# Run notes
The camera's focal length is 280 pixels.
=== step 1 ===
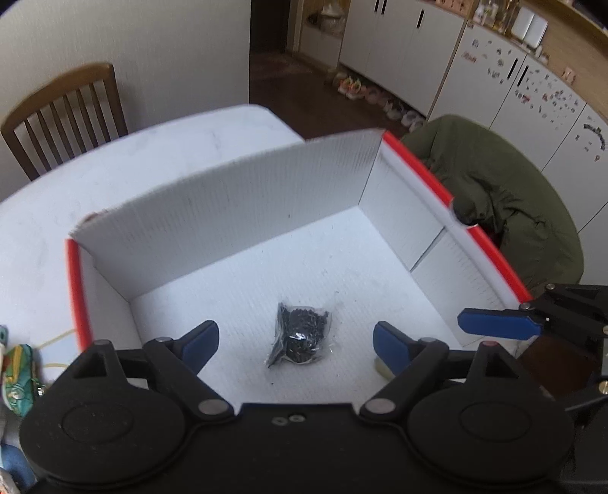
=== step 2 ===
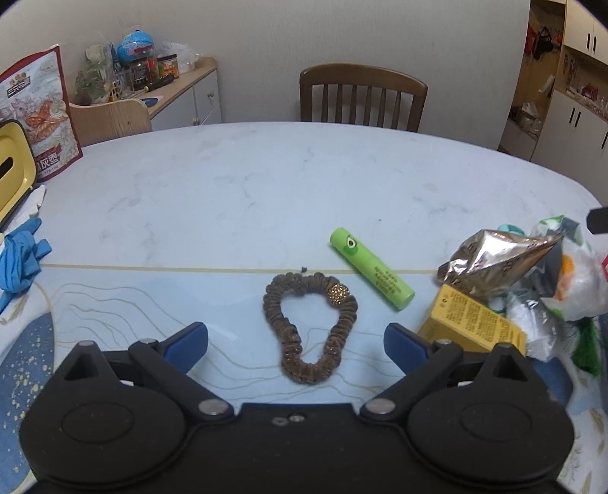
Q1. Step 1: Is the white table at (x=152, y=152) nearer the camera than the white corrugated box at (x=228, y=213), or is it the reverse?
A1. white corrugated box

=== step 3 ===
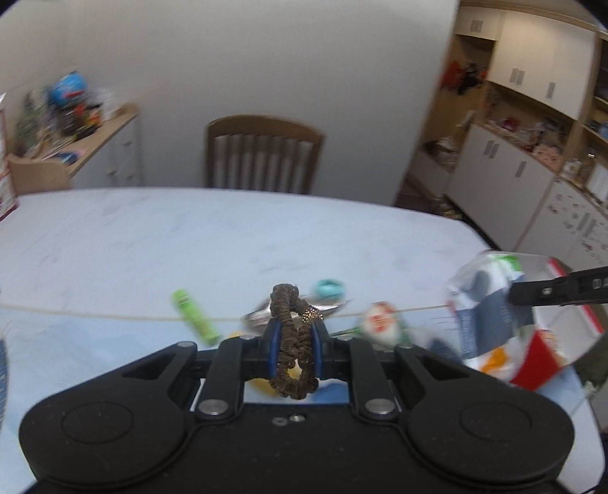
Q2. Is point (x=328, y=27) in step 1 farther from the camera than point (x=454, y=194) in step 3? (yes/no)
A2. No.

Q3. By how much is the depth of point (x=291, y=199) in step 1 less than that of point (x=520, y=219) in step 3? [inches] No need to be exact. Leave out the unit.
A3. 56

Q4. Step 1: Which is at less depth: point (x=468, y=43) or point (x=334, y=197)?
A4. point (x=334, y=197)

